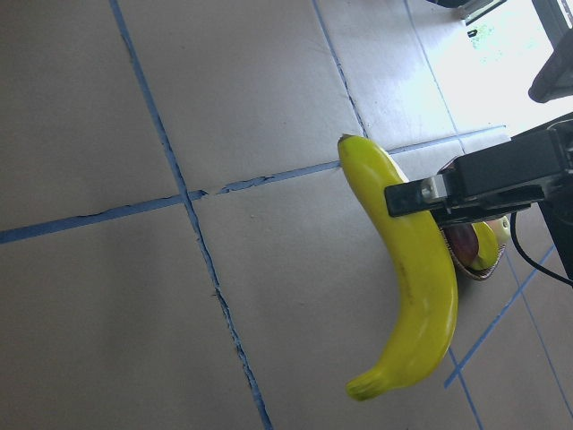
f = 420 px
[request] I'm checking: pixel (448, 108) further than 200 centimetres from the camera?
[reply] No
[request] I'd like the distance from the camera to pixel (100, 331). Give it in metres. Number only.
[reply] 0.357
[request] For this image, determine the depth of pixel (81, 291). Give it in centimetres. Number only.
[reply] 35.7
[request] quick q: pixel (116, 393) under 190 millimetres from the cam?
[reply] No
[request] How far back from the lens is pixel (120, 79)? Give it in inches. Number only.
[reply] 17.5
